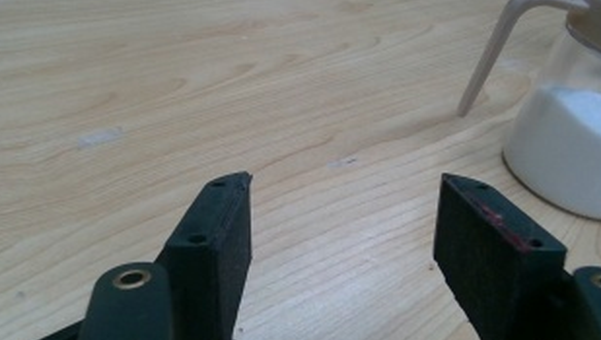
Between the spot at (22, 113) and the thin beige handle at (500, 45), the distance is 25 centimetres.
The depth of the spot at (294, 68) exceeds that of the spot at (47, 127) by 7 centimetres.
From the viewpoint of this photo, the spot at (325, 72) is 29 centimetres away.
Between the thin beige handle at (500, 45) and the spot at (465, 67), the object deeper in the scene is the spot at (465, 67).
Between the spot at (491, 333) and the spot at (22, 113), the one that lies farther from the camera is the spot at (22, 113).
